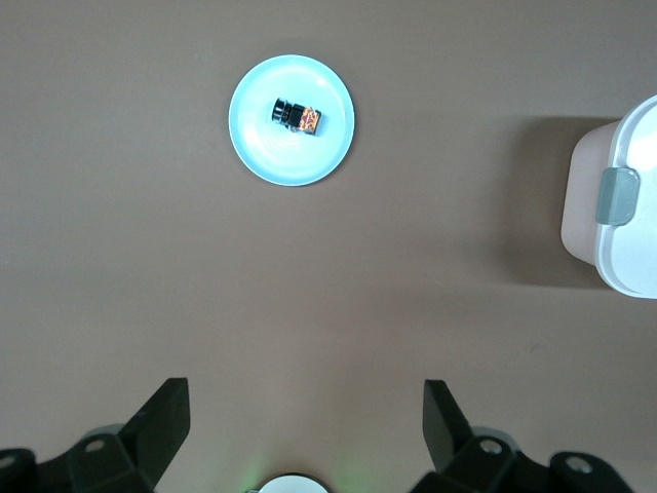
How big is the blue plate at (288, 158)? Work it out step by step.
True size ≈ 18.4 cm
Opposite edges: (292, 55), (292, 185)
Size in pixels = 185 - 55 = 130 px
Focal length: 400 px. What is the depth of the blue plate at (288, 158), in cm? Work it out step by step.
Distance = focal length × true size / size in pixels = 400 × 18.4 / 130 = 56.6 cm
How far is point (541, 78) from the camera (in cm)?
57.5
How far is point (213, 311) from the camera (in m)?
0.655
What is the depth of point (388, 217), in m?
0.618
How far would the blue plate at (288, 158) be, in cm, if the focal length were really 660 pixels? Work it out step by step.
Distance = focal length × true size / size in pixels = 660 × 18.4 / 130 = 93.4 cm
